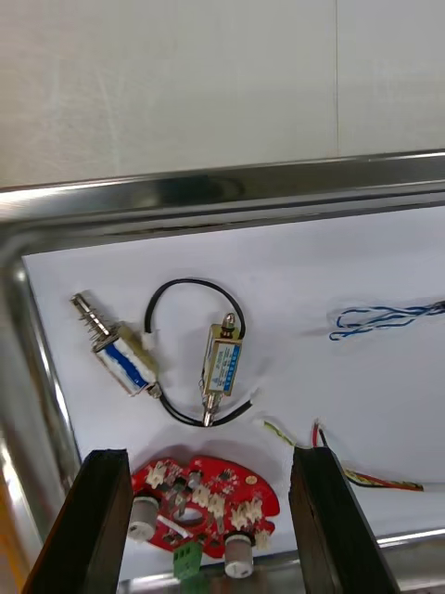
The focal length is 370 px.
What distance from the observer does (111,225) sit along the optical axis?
6.05 inches

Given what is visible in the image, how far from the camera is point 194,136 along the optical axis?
0.490 ft

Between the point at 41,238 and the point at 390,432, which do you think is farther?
the point at 390,432

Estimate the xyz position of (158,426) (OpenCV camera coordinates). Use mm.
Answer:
(-29, 73, 193)

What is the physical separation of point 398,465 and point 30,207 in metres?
0.24

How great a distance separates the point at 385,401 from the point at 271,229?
0.12 meters

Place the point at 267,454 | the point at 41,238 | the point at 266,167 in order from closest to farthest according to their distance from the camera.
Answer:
1. the point at 266,167
2. the point at 41,238
3. the point at 267,454

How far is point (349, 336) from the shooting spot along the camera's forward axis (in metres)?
0.18

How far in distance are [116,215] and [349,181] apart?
0.08 metres

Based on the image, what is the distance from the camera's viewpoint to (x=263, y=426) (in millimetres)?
199

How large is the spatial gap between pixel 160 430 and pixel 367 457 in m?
0.12

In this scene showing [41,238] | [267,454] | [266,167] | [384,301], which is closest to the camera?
[266,167]

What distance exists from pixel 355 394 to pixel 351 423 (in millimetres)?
19

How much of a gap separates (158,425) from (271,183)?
13.6 cm

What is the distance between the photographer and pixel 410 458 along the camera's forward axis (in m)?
0.22

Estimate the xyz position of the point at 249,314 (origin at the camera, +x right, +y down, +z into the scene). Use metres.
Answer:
(0.017, 0.013, 0.176)

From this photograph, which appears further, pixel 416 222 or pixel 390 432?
pixel 390 432

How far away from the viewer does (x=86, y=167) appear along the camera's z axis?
5.89 inches

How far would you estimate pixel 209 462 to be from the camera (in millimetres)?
187

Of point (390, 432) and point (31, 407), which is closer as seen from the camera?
point (31, 407)

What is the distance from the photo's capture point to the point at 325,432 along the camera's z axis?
0.20 meters

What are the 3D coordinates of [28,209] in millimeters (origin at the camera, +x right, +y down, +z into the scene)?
(-64, -27, 126)

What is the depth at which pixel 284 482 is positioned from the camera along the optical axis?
214 millimetres
